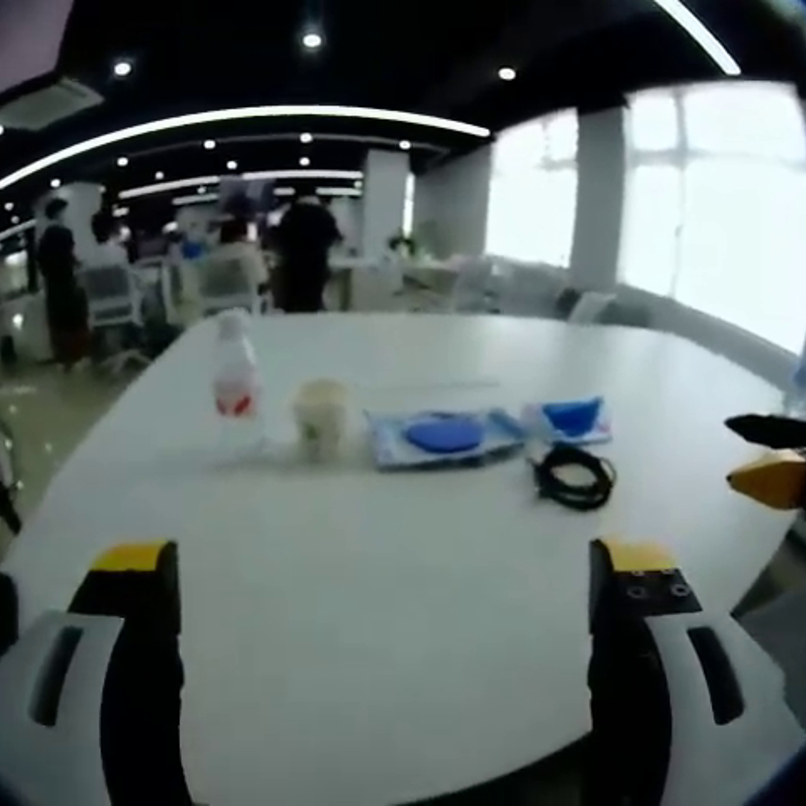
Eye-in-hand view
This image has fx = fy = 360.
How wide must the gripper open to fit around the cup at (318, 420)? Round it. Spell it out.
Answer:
Five centimetres.
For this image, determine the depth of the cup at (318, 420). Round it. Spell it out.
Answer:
Thirty-eight centimetres.
